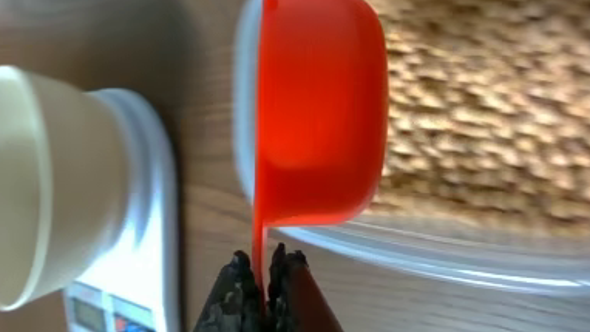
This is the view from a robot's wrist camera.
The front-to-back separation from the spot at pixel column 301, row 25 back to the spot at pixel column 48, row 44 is 41.0 cm.
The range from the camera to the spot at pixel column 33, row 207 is 41.0 cm.
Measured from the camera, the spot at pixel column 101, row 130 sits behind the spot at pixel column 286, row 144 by 23.0 cm.
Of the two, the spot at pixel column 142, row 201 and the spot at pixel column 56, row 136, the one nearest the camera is the spot at pixel column 56, row 136.
